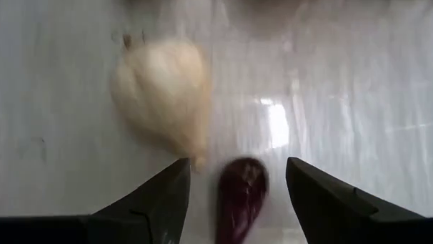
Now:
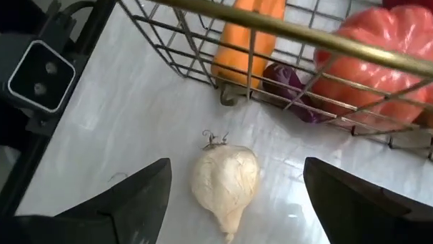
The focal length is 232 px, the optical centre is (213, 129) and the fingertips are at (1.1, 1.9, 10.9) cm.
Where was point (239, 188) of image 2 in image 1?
[183, 82]
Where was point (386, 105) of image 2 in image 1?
out of view
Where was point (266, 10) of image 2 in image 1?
out of view
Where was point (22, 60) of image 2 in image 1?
out of view
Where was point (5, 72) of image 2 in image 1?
out of view
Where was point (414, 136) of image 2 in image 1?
out of view
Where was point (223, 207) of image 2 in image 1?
[172, 121]
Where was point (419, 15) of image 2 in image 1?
out of view
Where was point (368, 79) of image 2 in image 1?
out of view
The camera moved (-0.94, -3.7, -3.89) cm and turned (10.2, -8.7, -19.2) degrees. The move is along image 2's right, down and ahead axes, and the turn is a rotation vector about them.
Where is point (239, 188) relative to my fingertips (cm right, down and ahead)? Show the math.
Match in image 1: (183, 82)
Lens distortion: small
With the camera's turn undone = (183, 82) rotated by (-10.2, 8.7, 19.2) degrees = (228, 122)
Disparity in y = 122 - 188 = -66 px
Pixels from centre = 122 - 129 = -7 px
Depth = (focal length * move down - pixels from centre * move ahead) / disparity = (232 * (-3.7) - (-7) * (-3.89)) / (-66) = (-858.4 - 27.23) / (-66) = -885.63 / (-66) = 13.4 cm
Right of the camera = (x - centre x) * depth / focal length = (239 - 213) * 13.4 / 232 = 1.5 cm
Down from the camera = (y - centre y) * depth / focal length = (188 - 129) * 13.4 / 232 = 3.4 cm
From the fingertips = (right, down, depth) - fingertips = (1.5, 3.4, 13.4) - (1.1, 1.9, 10.9) = (0.4, 1.5, 2.5) cm
Between the fingers? no
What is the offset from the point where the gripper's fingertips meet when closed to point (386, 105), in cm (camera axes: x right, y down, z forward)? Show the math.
Match in image 1: out of view, so can't triangulate
Depth by eye ~ 13.9 cm
Right of the camera = (x - centre x) * depth / focal length = (386 - 213) * 13.9 / 232 = 10.4 cm
Down from the camera = (y - centre y) * depth / focal length = (105 - 129) * 13.9 / 232 = -1.4 cm
From the fingertips = (right, down, depth) - fingertips = (10.4, -1.4, 13.9) - (1.1, 1.9, 10.9) = (9.3, -3.3, 3.0) cm
Between the fingers? no
